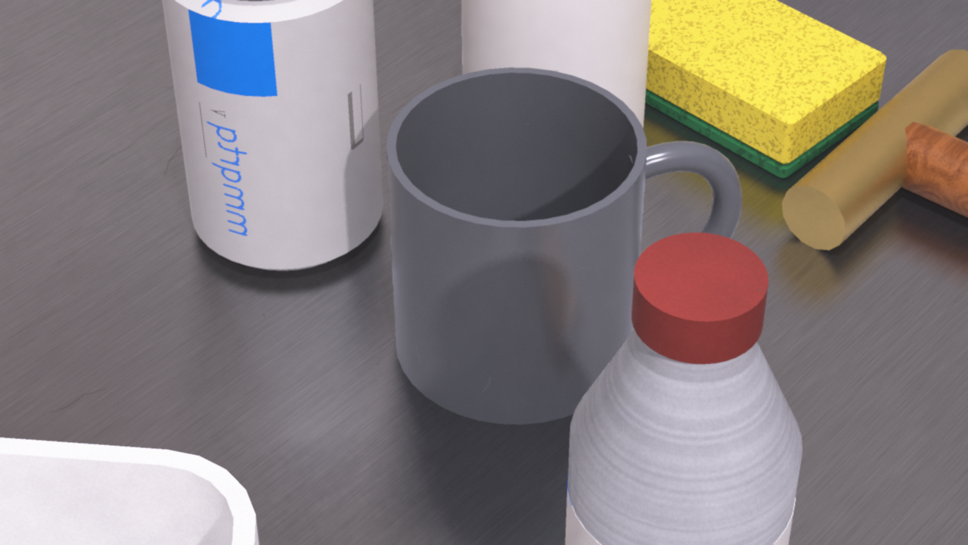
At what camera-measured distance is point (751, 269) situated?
430mm

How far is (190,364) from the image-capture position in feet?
2.146

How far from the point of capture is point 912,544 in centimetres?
59.3

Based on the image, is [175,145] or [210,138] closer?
[210,138]

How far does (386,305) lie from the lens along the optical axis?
0.676 m

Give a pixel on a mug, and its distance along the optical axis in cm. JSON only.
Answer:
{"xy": [529, 281], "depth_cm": 59.1}

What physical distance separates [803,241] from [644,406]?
0.911 ft

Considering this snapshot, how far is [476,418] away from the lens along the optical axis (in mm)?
633

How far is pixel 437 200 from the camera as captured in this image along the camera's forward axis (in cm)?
65.8

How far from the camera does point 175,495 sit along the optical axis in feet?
1.791

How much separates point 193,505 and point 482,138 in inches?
6.85

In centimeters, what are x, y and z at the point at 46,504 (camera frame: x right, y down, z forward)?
(-12.7, 6.7, 55.5)

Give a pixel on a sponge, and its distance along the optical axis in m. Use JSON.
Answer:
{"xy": [760, 78], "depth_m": 0.729}

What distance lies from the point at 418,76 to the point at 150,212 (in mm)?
130

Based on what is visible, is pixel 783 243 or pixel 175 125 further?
pixel 175 125

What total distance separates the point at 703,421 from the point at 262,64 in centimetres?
24.7

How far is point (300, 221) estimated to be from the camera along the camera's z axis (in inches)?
26.31

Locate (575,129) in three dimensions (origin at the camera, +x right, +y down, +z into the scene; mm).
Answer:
(31, -48, 643)

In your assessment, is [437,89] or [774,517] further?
[437,89]
